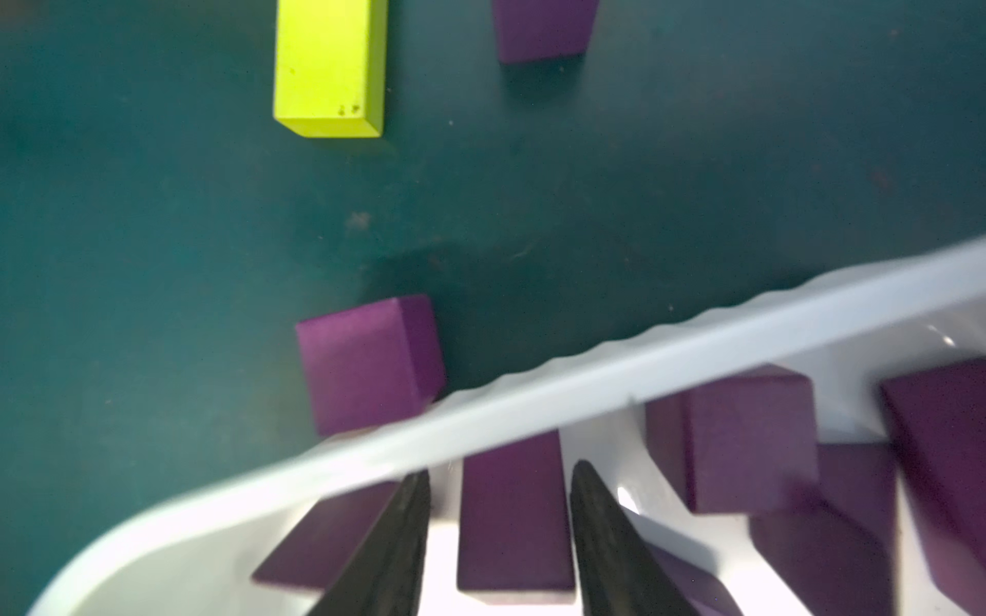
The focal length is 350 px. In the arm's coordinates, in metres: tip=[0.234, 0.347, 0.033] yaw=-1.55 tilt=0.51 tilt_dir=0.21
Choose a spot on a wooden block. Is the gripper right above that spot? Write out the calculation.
Wooden block: pixel (330, 65)
Where the gripper would land: (494, 490)
Error right in the picture ≈ -0.054 m
Error up in the picture ≈ 0.117 m
Picture right, in the arm's axes = (cos(yaw), sin(yaw)) = (cos(-1.55), sin(-1.55)) = (0.021, -1.000)
Picture up, in the arm's axes = (-sin(yaw), cos(yaw)) = (1.000, 0.021)
Move = error right * picture right + error up * picture up = -0.054 * (0.021, -1.000) + 0.117 * (1.000, 0.021) = (0.116, 0.056) m
Target = tip + move = (0.234, 0.347) + (0.116, 0.056) = (0.350, 0.403) m
Length of the move = sqrt(0.116^2 + 0.056^2) = 0.129 m
Lined up (within 0.02 m)? 0.129 >= 0.02, so no
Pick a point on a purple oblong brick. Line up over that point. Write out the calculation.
Purple oblong brick: pixel (515, 544)
Where the gripper would land: (494, 490)
Error right in the picture ≈ 0.007 m
Error up in the picture ≈ -0.004 m
Picture right, in the arm's axes = (cos(yaw), sin(yaw)) = (cos(-1.55), sin(-1.55)) = (0.021, -1.000)
Picture up, in the arm's axes = (-sin(yaw), cos(yaw)) = (1.000, 0.021)
Move = error right * picture right + error up * picture up = 0.007 * (0.021, -1.000) + (-0.004) * (1.000, 0.021) = (-0.004, -0.007) m
Target = tip + move = (0.234, 0.347) + (-0.004, -0.007) = (0.230, 0.340) m
Length of the move = sqrt((-0.004)^2 + (-0.007)^2) = 0.008 m
Already lined up (within 0.02 m)? 0.008 < 0.02, so yes
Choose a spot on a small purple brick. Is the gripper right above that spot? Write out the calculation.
Small purple brick: pixel (731, 432)
Where the gripper would land: (494, 490)
Error right in the picture ≈ 0.056 m
Error up in the picture ≈ 0.020 m
Picture right, in the arm's axes = (cos(yaw), sin(yaw)) = (cos(-1.55), sin(-1.55)) = (0.021, -1.000)
Picture up, in the arm's axes = (-sin(yaw), cos(yaw)) = (1.000, 0.021)
Move = error right * picture right + error up * picture up = 0.056 * (0.021, -1.000) + 0.020 * (1.000, 0.021) = (0.021, -0.056) m
Target = tip + move = (0.234, 0.347) + (0.021, -0.056) = (0.255, 0.291) m
Length of the move = sqrt(0.021^2 + (-0.056)^2) = 0.060 m
Lined up (within 0.02 m)? 0.060 >= 0.02, so no
